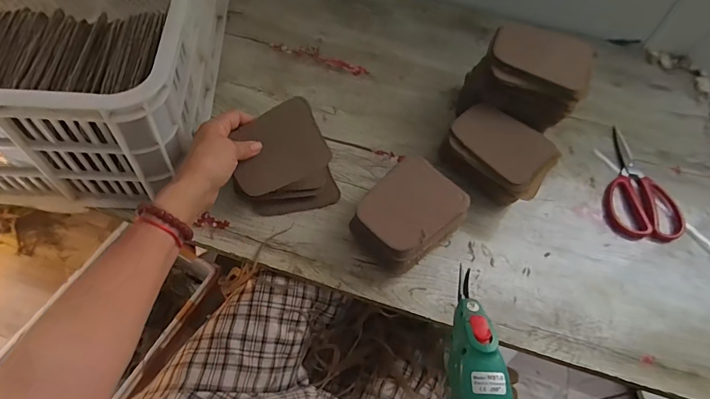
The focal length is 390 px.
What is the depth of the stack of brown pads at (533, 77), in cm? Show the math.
Endpoints: (469, 71), (586, 95)
Actual size: about 16.8 cm
Size in the image = sqrt((586 - 469)^2 + (95 - 71)^2) = 119 px
Depth = focal length * actual size / size in the image = 390 * 16.8 / 119 = 55.1 cm
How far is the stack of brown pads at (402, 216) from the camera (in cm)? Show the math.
Endpoints: (444, 175), (371, 256)
Actual size: about 13.5 cm
Size in the image = sqrt((444 - 371)^2 + (256 - 175)^2) = 109 px
Depth = focal length * actual size / size in the image = 390 * 13.5 / 109 = 48.3 cm
